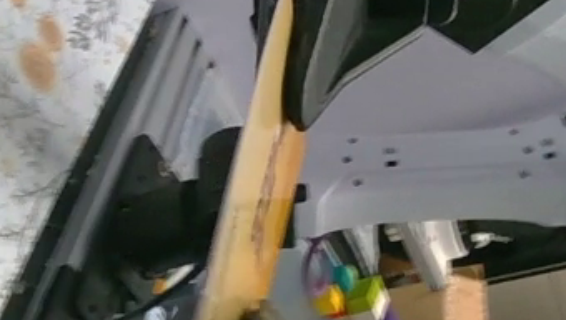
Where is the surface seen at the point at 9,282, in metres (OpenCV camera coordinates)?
(-0.169, 0.075, 0.426)

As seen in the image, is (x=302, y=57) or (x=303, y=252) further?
(x=303, y=252)

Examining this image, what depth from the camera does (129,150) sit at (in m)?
0.592

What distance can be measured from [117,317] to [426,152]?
246mm

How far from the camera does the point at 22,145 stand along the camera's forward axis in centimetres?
47.8

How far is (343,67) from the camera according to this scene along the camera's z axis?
0.614ft

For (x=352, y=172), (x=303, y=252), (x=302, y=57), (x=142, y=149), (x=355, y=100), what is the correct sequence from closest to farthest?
(x=302, y=57), (x=352, y=172), (x=142, y=149), (x=355, y=100), (x=303, y=252)

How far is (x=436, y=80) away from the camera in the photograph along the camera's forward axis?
0.813 metres

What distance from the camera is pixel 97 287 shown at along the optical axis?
0.491 metres

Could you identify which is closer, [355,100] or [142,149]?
[142,149]

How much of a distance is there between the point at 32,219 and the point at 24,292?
0.053m

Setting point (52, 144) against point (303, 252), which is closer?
point (52, 144)

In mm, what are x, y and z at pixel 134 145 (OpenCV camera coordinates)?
(-125, -11, 595)

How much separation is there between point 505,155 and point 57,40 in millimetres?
340

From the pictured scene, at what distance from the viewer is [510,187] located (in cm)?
47.6

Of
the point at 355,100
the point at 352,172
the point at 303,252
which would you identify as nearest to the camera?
the point at 352,172

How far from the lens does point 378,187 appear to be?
479 millimetres

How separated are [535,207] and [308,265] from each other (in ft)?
1.511

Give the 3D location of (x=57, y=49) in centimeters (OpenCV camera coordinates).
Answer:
(-17.4, -8.5, 54.8)

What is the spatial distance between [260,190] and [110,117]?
0.471 m

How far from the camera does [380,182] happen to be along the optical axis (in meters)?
0.481

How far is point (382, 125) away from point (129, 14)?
33.5 centimetres

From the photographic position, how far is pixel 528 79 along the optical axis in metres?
0.807
